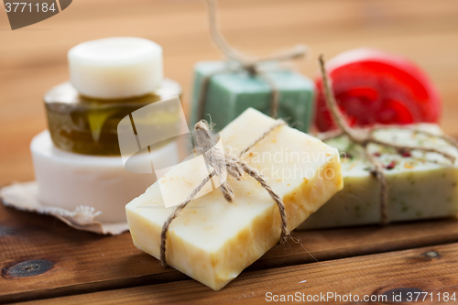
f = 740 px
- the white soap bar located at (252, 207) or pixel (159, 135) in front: white soap bar located at (252, 207)
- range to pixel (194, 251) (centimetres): 29
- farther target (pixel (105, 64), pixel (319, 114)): pixel (319, 114)
